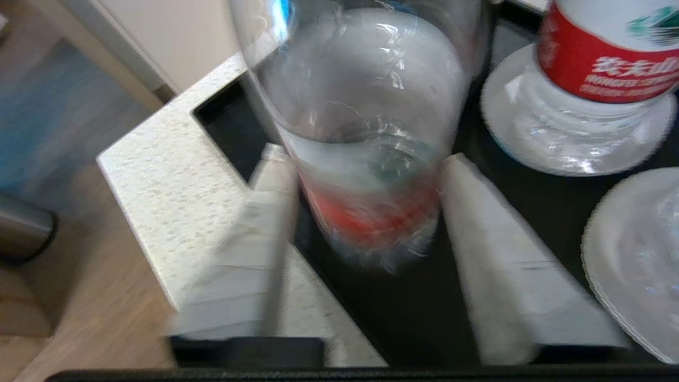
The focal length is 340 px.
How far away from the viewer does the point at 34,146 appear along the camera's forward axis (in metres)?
1.64

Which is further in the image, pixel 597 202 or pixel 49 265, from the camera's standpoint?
pixel 49 265

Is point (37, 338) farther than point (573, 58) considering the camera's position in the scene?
Yes

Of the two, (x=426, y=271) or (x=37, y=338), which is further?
(x=37, y=338)

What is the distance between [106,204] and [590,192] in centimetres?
156.5

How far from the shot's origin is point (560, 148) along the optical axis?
0.633ft

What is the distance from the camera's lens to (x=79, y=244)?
1.28 metres

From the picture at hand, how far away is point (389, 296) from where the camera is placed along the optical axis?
0.646ft

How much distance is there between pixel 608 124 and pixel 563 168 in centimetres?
3.3

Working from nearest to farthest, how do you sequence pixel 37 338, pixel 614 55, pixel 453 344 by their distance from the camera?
pixel 614 55
pixel 453 344
pixel 37 338

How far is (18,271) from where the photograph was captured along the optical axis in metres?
1.28

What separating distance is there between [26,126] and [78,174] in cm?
60.9

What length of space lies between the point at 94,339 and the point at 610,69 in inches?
55.68

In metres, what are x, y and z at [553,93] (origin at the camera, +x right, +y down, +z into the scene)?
(0.105, -0.049, 0.167)

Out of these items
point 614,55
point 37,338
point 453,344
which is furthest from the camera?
point 37,338

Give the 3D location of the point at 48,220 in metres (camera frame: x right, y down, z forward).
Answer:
(-1.160, 0.113, 1.341)

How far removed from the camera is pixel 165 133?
10.68 inches

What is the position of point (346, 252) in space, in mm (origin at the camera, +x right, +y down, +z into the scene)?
(4, 37, 212)

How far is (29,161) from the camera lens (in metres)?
1.61

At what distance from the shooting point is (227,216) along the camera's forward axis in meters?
0.23

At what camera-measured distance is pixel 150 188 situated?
9.85 inches

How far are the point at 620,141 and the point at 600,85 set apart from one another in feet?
0.21

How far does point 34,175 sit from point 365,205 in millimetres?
1998
